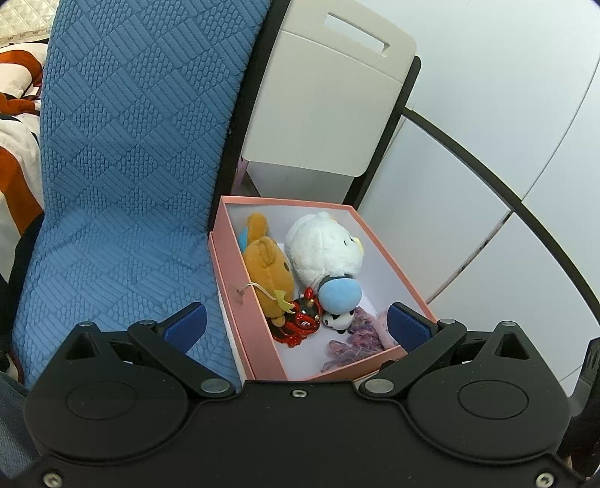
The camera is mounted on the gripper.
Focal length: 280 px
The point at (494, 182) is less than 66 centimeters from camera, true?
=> yes
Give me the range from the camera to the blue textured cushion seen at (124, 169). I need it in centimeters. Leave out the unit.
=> 41.1
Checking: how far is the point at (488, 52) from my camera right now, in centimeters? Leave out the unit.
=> 39.1
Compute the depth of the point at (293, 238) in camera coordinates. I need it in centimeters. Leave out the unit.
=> 50.3
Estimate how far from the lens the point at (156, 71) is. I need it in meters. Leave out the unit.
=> 0.333
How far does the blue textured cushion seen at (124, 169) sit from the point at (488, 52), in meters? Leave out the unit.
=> 0.768
